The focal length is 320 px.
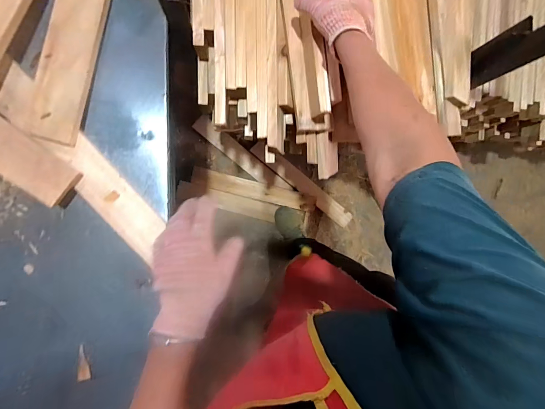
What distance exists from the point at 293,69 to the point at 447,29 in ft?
1.092

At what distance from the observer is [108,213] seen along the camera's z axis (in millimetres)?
565

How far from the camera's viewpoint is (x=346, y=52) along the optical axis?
0.422 metres

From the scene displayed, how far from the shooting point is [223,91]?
1.922 ft

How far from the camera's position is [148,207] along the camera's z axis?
570 mm

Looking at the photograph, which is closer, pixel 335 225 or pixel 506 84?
pixel 506 84

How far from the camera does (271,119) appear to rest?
59.8 cm

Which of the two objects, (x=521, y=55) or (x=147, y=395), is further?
(x=521, y=55)

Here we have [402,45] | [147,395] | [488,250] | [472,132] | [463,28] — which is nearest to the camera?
[488,250]

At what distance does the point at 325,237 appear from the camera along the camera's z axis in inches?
56.42

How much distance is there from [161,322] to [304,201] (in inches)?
39.08

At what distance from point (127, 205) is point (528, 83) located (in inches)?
41.43

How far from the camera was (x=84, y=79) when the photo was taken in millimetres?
542

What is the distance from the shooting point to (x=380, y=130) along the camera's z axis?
346 mm

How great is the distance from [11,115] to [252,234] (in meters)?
0.928

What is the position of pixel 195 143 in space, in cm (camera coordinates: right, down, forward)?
(-30.4, -24.6, 129.4)

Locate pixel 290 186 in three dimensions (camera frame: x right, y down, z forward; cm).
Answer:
(7.9, -7.8, 132.8)

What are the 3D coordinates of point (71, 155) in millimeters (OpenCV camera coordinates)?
(-329, -81, 548)

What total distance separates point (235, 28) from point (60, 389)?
715 mm

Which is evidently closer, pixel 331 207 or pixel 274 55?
pixel 274 55

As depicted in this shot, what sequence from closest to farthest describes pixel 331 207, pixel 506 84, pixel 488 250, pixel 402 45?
1. pixel 488 250
2. pixel 402 45
3. pixel 506 84
4. pixel 331 207

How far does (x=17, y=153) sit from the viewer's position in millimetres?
524

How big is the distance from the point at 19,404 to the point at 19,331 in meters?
0.135
